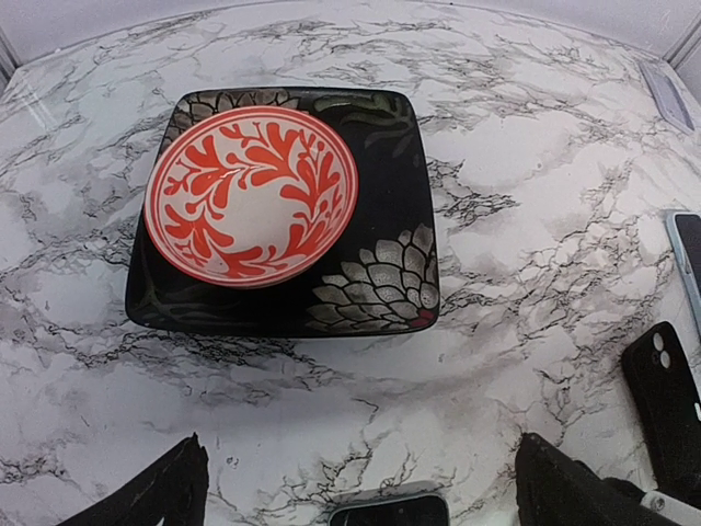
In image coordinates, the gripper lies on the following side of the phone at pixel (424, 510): left.
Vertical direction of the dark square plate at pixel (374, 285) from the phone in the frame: up
